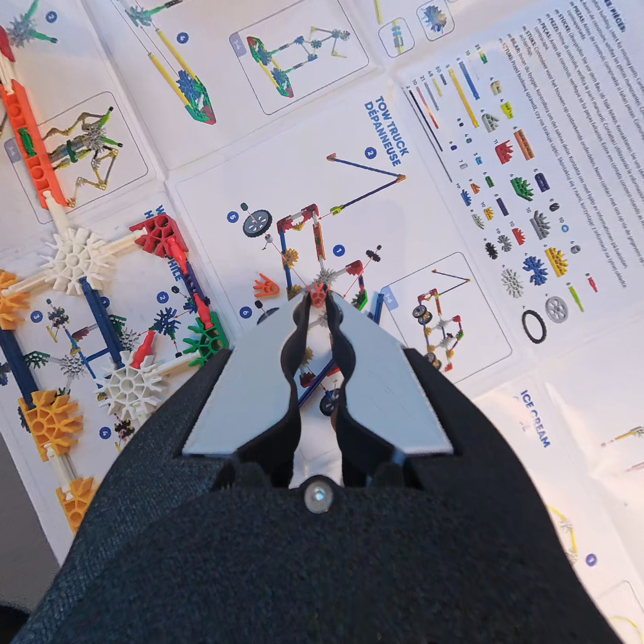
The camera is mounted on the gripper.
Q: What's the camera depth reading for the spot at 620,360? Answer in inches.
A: 6.0 inches
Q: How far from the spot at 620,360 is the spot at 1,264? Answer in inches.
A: 14.1 inches
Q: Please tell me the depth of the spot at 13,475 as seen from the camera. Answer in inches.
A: 6.0 inches
